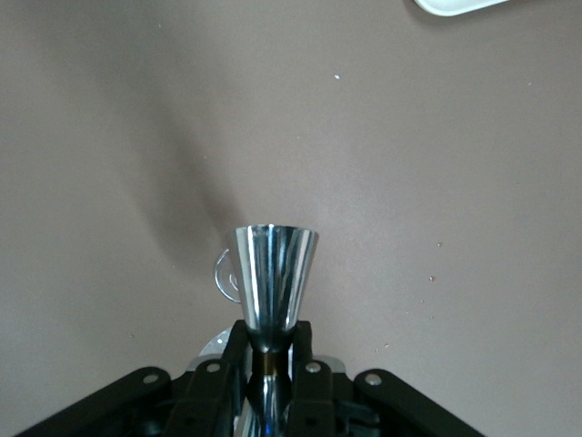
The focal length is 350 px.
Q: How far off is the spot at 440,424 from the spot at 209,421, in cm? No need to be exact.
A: 6 cm
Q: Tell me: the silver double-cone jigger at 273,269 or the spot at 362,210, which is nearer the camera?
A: The silver double-cone jigger at 273,269
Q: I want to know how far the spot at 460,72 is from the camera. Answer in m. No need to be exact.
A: 0.29 m
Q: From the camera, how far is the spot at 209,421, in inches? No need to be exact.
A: 3 in
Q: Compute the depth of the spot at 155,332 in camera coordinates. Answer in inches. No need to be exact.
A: 14 in
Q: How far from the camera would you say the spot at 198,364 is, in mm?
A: 127 mm
